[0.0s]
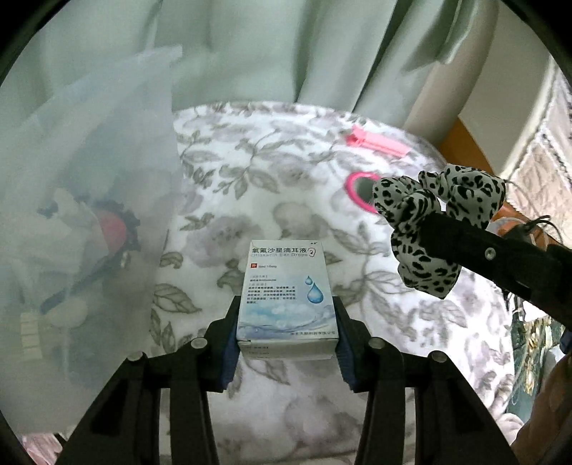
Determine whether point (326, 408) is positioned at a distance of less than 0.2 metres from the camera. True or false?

True.

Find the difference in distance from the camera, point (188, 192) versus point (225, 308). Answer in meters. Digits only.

0.059

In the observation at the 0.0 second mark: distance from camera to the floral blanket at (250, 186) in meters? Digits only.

0.247

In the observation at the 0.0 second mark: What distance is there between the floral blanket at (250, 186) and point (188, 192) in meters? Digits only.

0.074

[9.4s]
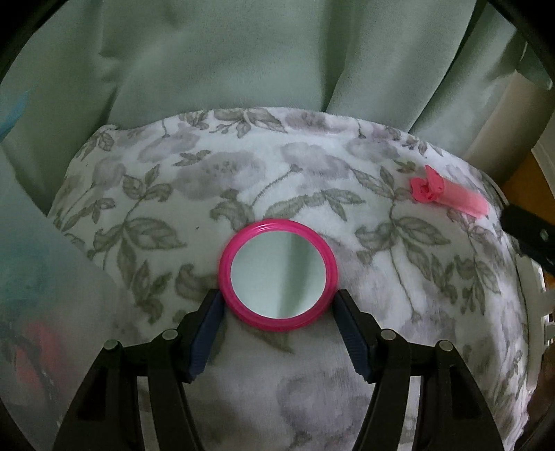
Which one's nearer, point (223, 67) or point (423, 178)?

point (223, 67)

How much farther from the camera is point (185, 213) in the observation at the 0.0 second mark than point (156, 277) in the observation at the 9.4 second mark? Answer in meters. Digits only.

0.098

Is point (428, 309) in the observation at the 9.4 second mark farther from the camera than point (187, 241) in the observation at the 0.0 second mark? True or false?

False.

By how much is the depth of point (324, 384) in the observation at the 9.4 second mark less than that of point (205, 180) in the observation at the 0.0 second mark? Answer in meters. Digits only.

0.151

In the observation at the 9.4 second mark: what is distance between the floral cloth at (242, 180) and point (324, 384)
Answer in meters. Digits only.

0.153

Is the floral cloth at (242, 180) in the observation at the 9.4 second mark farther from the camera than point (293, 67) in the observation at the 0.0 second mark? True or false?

False.

